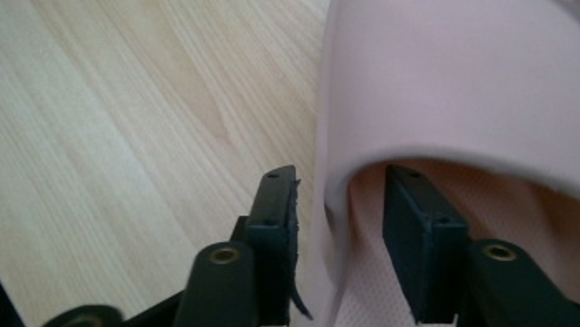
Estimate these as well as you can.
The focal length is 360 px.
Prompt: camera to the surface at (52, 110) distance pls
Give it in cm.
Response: From the viewpoint of this photo, the surface at (52, 110) is 18.2 cm away.

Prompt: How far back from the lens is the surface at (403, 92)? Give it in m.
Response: Relative to the camera, the surface at (403, 92) sits at a depth of 0.084 m.

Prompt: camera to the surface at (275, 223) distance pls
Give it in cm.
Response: The surface at (275, 223) has a depth from the camera of 7.4 cm.

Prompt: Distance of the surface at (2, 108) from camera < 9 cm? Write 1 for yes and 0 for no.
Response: 0

